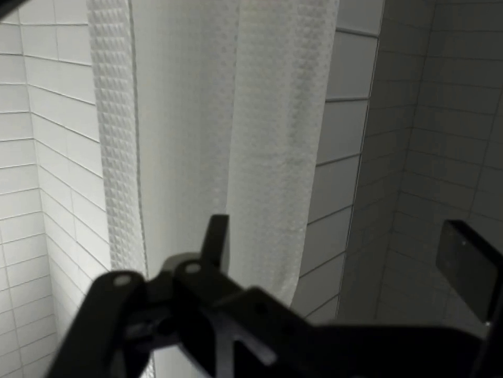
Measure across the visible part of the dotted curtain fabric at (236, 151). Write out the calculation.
True size ≈ 20.0 cm
Endpoints: (102, 151), (316, 151)
Apparent size = 316 - 102 = 214 px
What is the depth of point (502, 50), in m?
1.02
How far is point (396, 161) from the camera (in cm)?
123.0
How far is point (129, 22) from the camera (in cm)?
27.9
